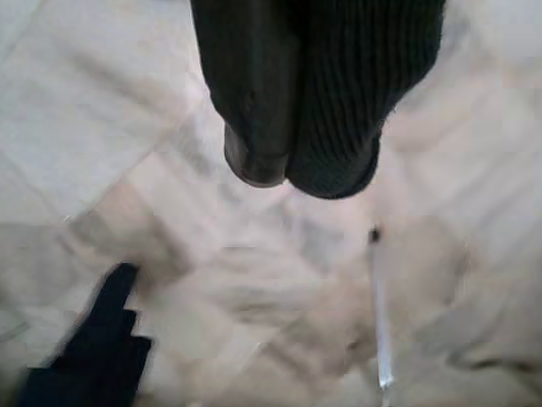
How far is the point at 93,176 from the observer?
920mm

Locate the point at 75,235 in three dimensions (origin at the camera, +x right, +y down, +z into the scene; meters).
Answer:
(-0.503, 0.083, 1.026)

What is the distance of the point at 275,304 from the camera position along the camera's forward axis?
1.116 meters

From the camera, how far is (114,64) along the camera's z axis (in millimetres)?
775

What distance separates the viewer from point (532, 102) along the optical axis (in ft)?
2.610

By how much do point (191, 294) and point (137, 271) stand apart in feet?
0.580

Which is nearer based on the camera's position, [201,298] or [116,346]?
[116,346]

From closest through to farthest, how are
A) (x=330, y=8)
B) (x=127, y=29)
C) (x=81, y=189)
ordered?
1. (x=330, y=8)
2. (x=127, y=29)
3. (x=81, y=189)

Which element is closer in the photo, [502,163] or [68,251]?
[502,163]

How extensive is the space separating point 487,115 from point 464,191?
170 mm

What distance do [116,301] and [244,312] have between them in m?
0.379

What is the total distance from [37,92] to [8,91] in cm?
6.2

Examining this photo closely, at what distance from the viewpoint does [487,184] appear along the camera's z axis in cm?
86.9

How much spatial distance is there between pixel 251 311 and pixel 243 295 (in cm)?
7.0

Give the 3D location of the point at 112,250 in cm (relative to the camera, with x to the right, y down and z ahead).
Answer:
(-41.6, 12.4, 104.3)

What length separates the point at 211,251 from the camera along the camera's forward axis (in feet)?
3.337

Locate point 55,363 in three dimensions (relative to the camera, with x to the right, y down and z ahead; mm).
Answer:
(-417, 311, 769)

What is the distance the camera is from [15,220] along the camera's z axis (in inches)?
40.00

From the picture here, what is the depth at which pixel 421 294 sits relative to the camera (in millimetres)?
1044

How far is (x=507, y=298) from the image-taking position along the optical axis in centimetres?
103.1

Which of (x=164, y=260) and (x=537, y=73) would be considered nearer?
(x=537, y=73)

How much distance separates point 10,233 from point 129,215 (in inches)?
13.63

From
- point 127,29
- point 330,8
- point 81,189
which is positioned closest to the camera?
point 330,8
